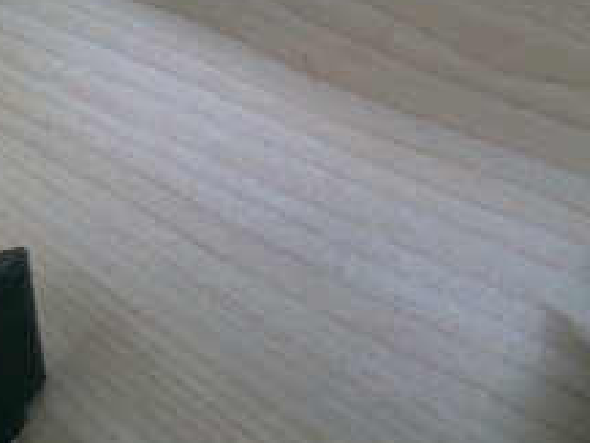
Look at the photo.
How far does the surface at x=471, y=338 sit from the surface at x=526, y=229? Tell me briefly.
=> My estimate is 1.0 inches.
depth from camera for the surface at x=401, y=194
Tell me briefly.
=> 4.5 inches from the camera.
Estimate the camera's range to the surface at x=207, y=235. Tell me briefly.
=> Roughly 4.3 inches.
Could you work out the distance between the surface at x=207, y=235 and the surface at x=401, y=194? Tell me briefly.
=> Around 1.5 inches, point to point.
